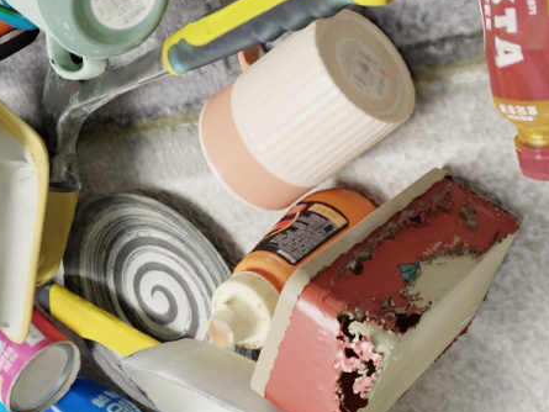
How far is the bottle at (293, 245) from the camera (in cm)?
66.5
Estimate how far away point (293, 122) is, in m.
0.637
